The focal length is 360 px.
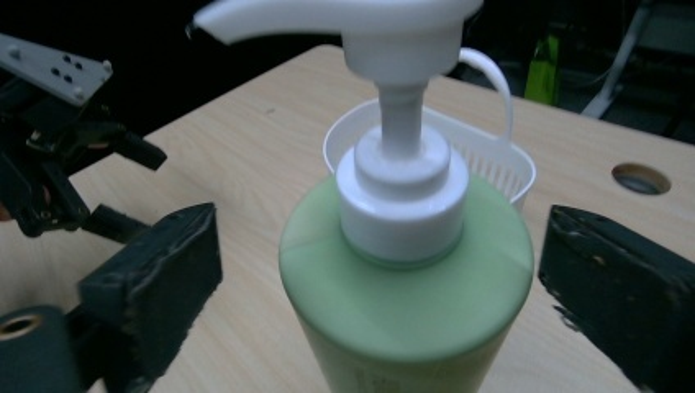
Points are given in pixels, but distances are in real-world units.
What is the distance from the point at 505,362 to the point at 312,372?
0.138m

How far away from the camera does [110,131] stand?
0.996ft

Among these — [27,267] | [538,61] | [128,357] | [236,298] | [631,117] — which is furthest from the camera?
[631,117]

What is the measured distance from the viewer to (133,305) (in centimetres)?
5.9

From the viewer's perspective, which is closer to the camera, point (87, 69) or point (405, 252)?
point (405, 252)

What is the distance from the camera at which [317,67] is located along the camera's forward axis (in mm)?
623

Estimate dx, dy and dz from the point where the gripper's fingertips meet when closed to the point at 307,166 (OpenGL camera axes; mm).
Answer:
(-56, 43, -317)

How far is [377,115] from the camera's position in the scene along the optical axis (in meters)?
0.337

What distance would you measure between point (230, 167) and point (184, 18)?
0.969m

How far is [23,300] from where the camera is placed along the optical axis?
334mm

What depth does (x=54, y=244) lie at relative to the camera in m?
0.380

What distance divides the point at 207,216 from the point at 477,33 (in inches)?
83.75

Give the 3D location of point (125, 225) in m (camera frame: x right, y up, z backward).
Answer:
(-0.163, -0.021, -0.260)

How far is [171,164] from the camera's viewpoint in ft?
1.524

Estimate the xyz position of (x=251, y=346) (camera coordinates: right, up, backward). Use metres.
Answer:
(-0.075, -0.118, -0.278)

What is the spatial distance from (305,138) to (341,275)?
38.9 centimetres

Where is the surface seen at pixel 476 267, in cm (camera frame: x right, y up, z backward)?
(3.5, -2.0, -9.8)

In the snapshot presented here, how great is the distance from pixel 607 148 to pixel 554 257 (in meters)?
0.405

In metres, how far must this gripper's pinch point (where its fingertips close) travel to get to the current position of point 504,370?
0.204

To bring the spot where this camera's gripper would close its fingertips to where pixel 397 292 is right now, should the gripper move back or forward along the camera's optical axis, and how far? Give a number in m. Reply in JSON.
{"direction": "back", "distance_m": 0.018}

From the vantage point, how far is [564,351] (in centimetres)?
25.2

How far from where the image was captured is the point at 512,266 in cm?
9.1

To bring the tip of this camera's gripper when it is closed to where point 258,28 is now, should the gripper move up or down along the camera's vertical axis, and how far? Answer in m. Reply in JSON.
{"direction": "up", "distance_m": 0.037}

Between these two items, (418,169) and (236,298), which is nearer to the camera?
(418,169)

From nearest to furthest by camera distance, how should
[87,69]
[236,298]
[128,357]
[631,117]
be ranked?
[128,357], [87,69], [236,298], [631,117]

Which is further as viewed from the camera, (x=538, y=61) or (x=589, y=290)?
(x=538, y=61)

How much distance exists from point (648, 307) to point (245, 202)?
1.225 ft
